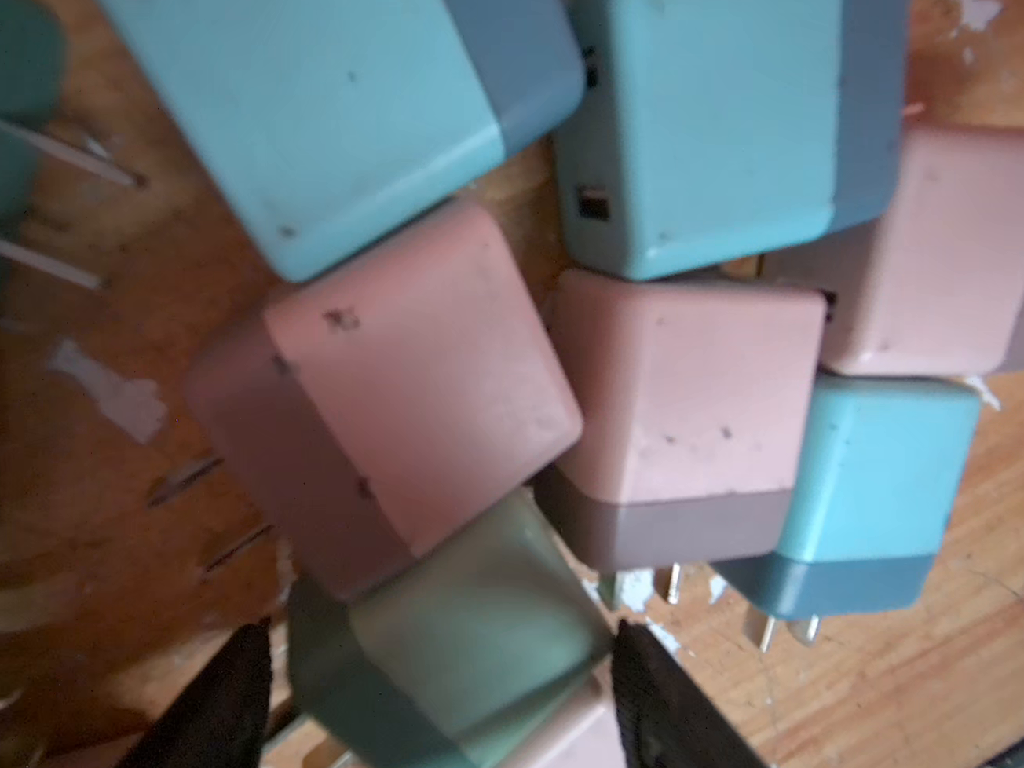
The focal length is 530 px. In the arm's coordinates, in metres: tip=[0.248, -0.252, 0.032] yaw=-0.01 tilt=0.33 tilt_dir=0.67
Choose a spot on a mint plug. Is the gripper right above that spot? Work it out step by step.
Mint plug: at (472, 604)
Spot straight below the gripper: (435, 648)
Gap right in the image ≈ 0.003 m
Gap up in the image ≈ 0.018 m
Image right, in the arm's axes = (cos(yaw), sin(yaw)) = (cos(-0.01), sin(-0.01)) = (1.000, -0.010)
Image up, in the arm's axes = (-sin(yaw), cos(yaw)) = (0.010, 1.000)
Move = gap right × image right + gap up × image up = 0.003 × (1.000, -0.010) + 0.018 × (0.010, 1.000) = (0.003, 0.018) m
Target = tip + move = (0.248, -0.252) + (0.003, 0.018) = (0.251, -0.234) m
Length of the move = √(0.003² + 0.018²) = 0.018 m
Lined up (within 0.02 m)? 0.018 < 0.02, so yes
